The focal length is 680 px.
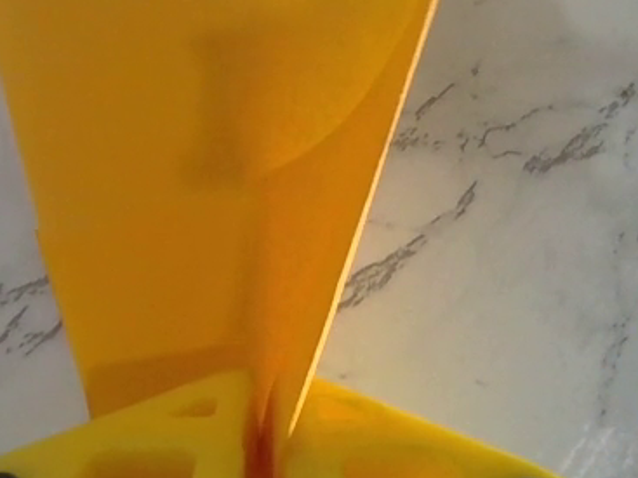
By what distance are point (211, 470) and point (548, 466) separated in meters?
0.060

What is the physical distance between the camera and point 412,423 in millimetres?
78

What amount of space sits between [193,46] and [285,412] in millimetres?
58

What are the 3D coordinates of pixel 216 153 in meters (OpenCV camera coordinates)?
(-0.016, -0.013, 0.103)

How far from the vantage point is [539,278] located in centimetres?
11.3

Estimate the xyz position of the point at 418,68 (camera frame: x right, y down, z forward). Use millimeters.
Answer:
(17, -29, 117)

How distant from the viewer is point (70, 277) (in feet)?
0.308

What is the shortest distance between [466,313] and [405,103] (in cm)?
3.6

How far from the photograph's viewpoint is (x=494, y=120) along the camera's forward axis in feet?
0.388

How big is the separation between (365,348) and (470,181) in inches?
1.31

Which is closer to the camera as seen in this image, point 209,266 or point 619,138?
point 209,266

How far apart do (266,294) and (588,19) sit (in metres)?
0.081

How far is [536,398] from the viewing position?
0.107 metres

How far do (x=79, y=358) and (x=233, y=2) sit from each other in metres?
0.061

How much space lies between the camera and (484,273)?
11.1 centimetres

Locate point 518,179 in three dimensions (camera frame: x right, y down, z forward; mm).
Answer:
(33, -10, 116)

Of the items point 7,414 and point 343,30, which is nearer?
point 7,414

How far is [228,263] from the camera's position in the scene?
0.099 meters

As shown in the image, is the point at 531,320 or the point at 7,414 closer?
the point at 7,414

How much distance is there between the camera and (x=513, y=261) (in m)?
0.112

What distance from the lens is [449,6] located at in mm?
122
